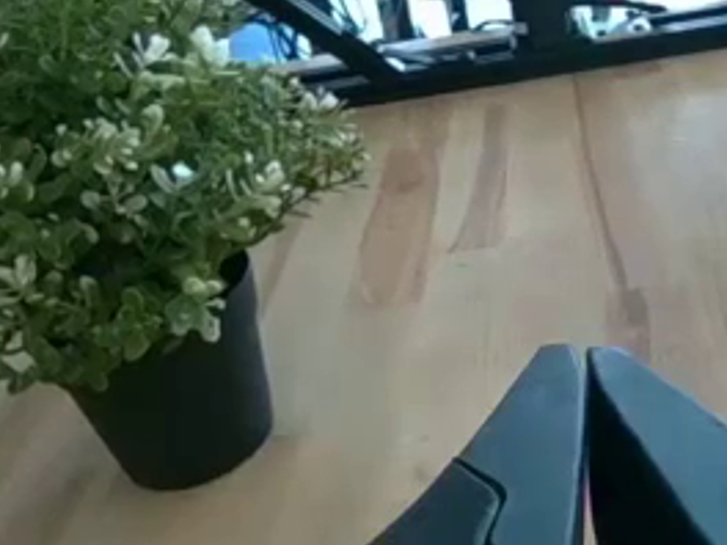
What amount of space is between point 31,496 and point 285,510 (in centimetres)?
12.0

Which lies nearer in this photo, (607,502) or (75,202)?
(607,502)

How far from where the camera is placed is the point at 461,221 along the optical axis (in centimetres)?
53.7

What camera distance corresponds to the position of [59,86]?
0.946 ft

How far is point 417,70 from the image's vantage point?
758 millimetres

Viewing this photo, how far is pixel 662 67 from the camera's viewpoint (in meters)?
0.697

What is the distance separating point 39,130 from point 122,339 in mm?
68

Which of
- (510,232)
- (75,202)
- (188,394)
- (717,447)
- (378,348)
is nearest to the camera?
(717,447)

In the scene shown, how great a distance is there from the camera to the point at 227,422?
14.86 inches

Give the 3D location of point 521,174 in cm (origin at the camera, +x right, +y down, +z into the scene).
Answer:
(10.4, -6.4, 57.7)

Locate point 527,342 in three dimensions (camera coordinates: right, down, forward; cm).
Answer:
(7.7, 3.3, 41.3)

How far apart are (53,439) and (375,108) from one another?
0.416 metres

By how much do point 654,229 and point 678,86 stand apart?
0.228 metres

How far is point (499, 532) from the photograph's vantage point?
0.063 m

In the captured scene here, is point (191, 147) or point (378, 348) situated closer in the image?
point (191, 147)

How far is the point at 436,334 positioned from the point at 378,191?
0.629ft

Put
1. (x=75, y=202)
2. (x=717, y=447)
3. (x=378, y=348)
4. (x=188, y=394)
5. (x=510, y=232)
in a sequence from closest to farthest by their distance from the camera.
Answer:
(x=717, y=447)
(x=75, y=202)
(x=188, y=394)
(x=378, y=348)
(x=510, y=232)

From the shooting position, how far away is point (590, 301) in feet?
1.409

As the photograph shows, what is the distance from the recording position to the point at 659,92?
2.130 feet

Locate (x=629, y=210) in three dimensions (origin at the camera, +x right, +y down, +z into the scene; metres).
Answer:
(0.153, -0.036, 0.499)

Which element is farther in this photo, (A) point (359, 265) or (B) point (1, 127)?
(A) point (359, 265)

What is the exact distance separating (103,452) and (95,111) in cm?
18.8

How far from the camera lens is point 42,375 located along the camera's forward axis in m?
0.292
